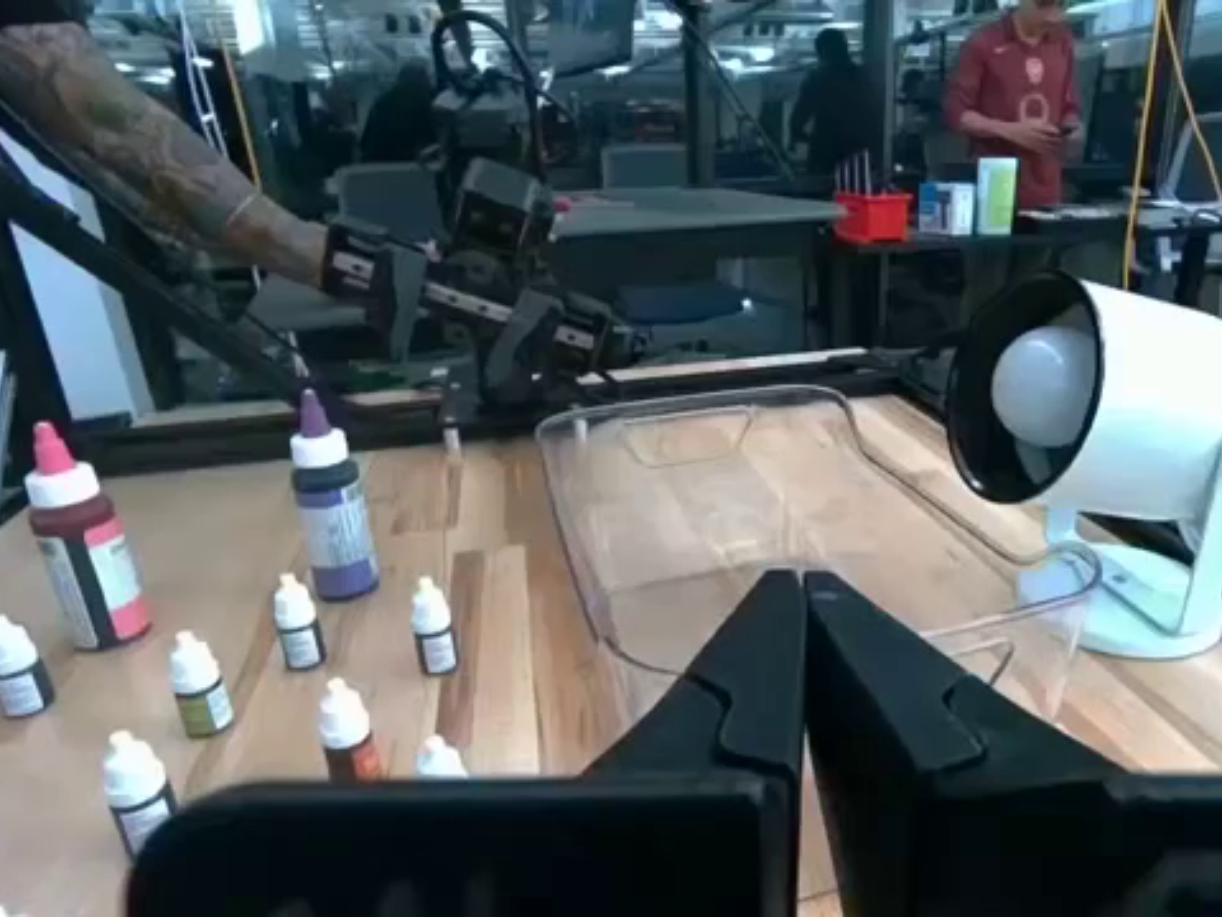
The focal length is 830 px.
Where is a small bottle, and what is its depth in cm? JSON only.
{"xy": [21, 686], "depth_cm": 37.6}
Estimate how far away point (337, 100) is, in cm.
266.7
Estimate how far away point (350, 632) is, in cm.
44.2
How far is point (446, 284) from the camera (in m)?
0.535
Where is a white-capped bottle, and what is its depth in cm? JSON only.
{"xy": [299, 632], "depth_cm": 40.3}
